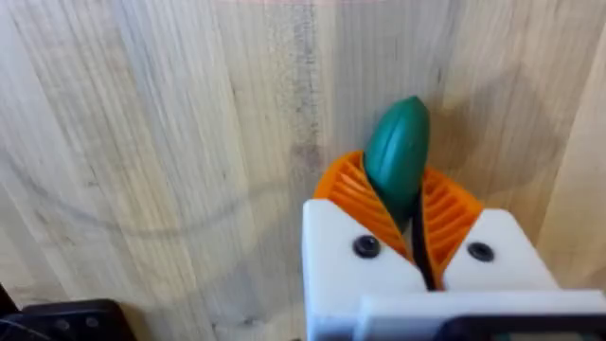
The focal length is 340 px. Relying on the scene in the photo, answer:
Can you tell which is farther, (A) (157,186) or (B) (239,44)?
(A) (157,186)

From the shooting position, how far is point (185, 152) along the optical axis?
195 millimetres

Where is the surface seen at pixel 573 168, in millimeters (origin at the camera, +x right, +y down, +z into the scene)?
(161, -3, 203)

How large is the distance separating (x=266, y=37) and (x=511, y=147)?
0.146 meters

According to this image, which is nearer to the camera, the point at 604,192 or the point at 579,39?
the point at 579,39

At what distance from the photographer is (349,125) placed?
0.185 m

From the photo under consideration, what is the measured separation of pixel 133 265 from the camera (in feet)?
0.729

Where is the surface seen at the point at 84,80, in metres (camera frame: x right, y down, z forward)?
(-0.112, -0.048, 0.178)

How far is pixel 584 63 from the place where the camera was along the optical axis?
18.0 cm

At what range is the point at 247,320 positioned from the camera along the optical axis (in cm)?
24.1

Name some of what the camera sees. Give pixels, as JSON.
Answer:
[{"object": "teal-green vegetable", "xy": [398, 142]}]

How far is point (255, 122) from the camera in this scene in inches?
7.40

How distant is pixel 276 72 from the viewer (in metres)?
0.173

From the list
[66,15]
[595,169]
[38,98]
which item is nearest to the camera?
[66,15]

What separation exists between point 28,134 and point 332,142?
0.167 m

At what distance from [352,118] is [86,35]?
13.9 cm

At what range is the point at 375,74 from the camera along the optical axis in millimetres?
174

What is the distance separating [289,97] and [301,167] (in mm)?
40
